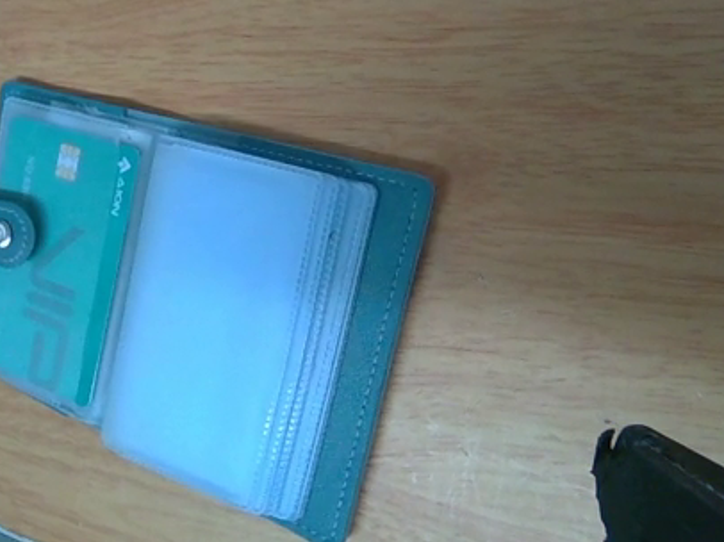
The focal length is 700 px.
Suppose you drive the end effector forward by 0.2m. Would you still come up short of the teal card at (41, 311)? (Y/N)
N
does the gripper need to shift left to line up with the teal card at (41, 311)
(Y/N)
Y
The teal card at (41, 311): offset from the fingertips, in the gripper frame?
left 0.075m, then down 0.055m, then forward 0.120m
